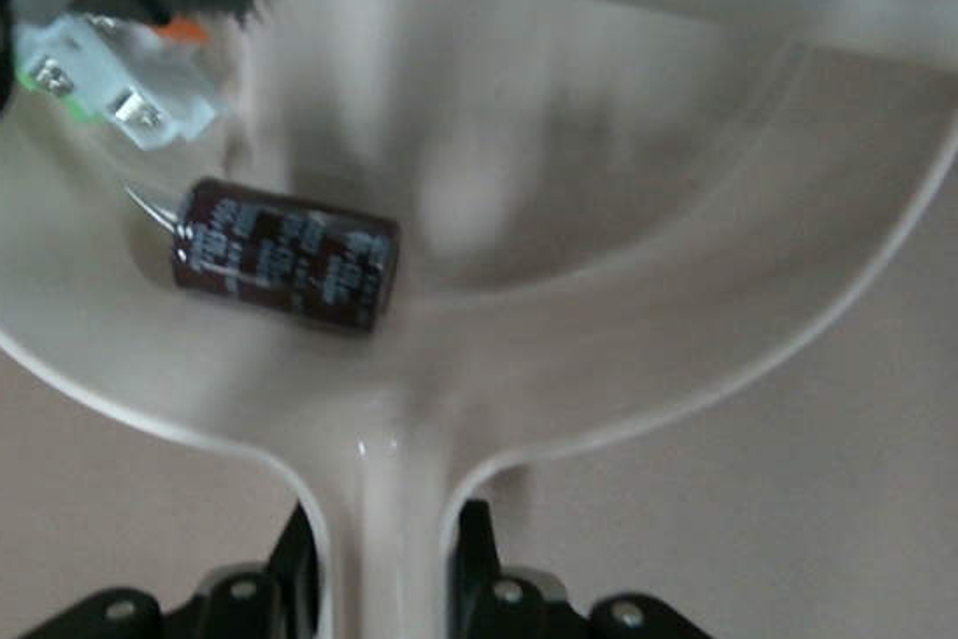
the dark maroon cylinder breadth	0.026 meters
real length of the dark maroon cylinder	0.052 meters
